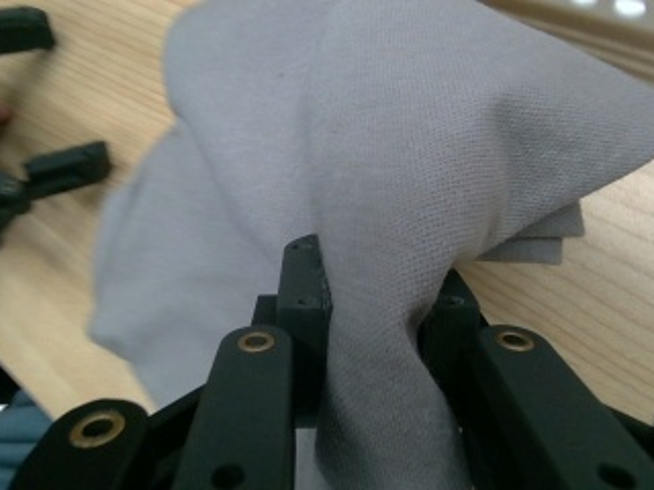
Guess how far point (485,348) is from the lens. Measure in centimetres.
~7.1 centimetres

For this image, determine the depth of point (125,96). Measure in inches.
~9.3 inches

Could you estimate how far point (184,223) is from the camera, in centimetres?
~19.1 centimetres

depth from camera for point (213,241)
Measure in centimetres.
~18.4 centimetres

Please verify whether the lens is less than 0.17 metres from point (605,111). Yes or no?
yes

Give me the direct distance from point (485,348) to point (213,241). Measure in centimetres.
~13.5 centimetres

